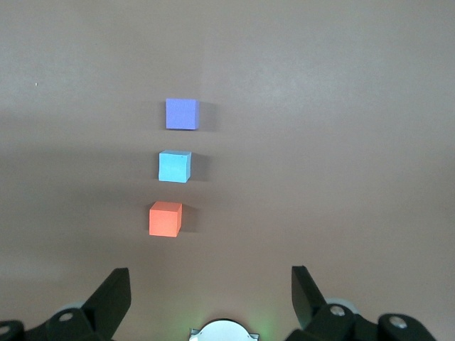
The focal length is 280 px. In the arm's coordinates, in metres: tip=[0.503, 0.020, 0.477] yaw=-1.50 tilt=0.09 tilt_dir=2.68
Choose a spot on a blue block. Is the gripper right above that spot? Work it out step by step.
Blue block: at (174, 161)
Going straight down, the gripper lands at: (232, 157)
Gap right in the picture: about -0.118 m
Gap up in the picture: about 0.000 m
Picture right, in the arm's axes = (cos(yaw), sin(yaw)) = (cos(-1.50), sin(-1.50)) = (0.071, -0.997)
Picture up, in the arm's axes = (-sin(yaw), cos(yaw)) = (0.997, 0.071)
Move = gap right * picture right + gap up * picture up = -0.118 * (0.071, -0.997) + 0.000 * (0.997, 0.071) = (-0.008, 0.118) m
Goal = tip + move = (0.503, 0.020) + (-0.008, 0.118) = (0.495, 0.138) m
Distance to move = sqrt((-0.008)^2 + 0.118^2) = 0.118 m
Lined up (within 0.02 m)? 0.118 >= 0.02, so no
